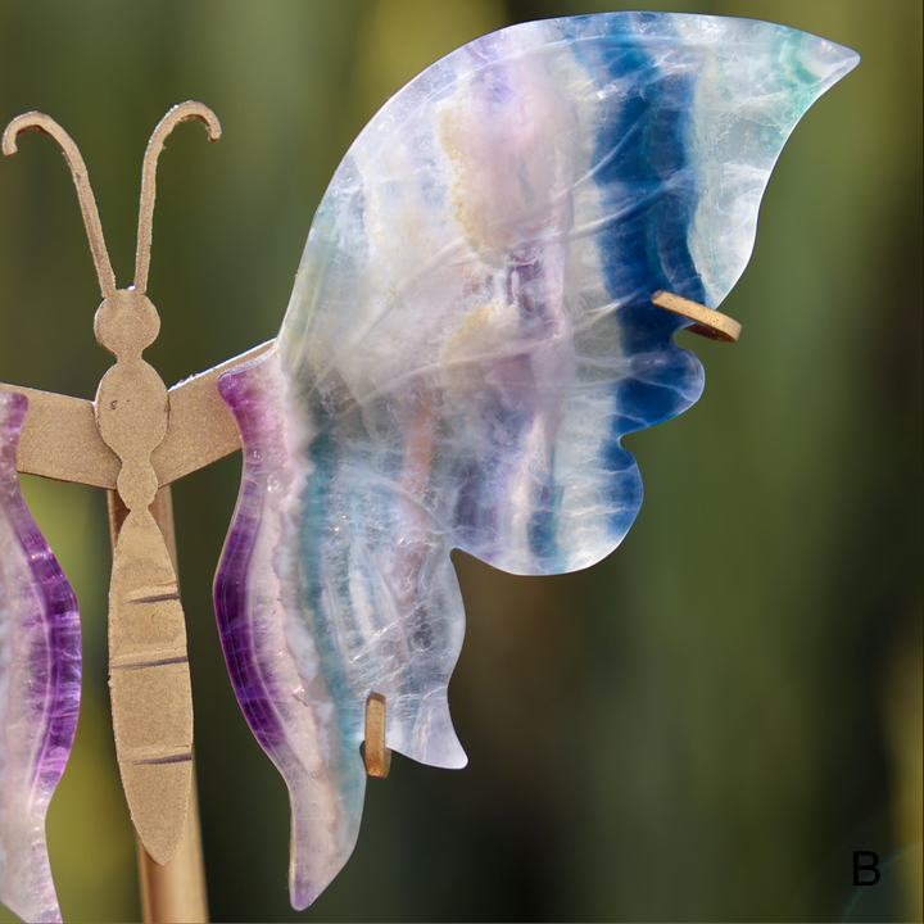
Estimate the physical length of the fluorite butterfly wing @ (479, 366) from the picture. (in centimeters) Answer: 9.8 cm
Find the depth of the fluorite butterfly wing @ (479, 366). (in centimeters) Answer: 13.7 cm
distance from camera to the butterfly antenna @ (150, 175) in centimeters? Answer: 13.6 cm
